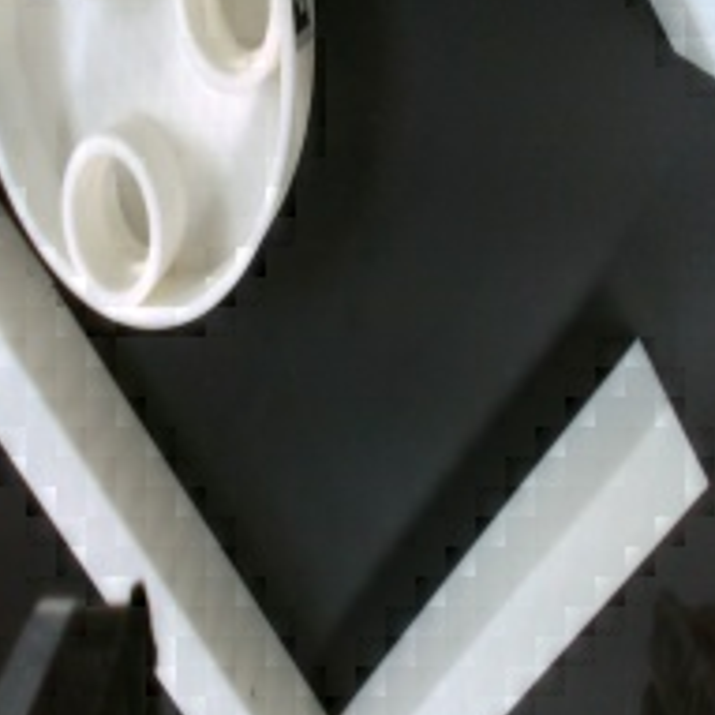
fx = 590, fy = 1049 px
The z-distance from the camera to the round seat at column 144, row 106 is 0.194 meters.
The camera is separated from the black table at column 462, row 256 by 0.205 meters.
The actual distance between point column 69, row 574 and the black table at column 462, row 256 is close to 0.180 meters.
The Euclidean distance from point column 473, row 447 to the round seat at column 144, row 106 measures 0.133 meters.
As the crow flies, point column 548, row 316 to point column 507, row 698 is 0.076 meters.
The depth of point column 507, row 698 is 0.208 meters.
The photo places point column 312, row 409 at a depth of 0.224 meters.
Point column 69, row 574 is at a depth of 0.253 meters.
